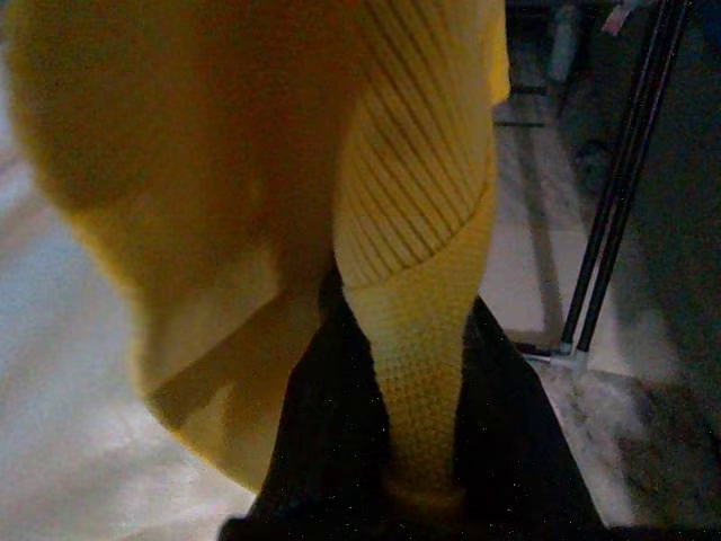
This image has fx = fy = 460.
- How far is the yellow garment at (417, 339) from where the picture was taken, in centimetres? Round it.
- I'd estimate 6 centimetres.
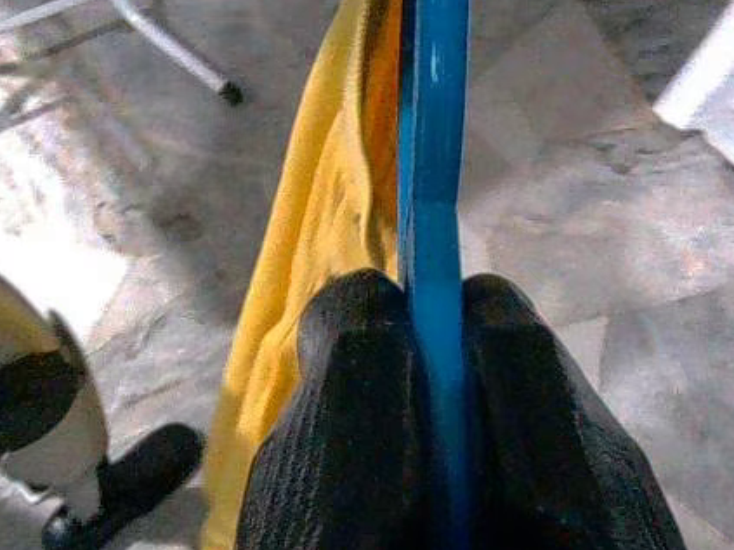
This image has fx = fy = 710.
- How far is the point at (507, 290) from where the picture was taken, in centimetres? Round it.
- I'd estimate 9 centimetres.
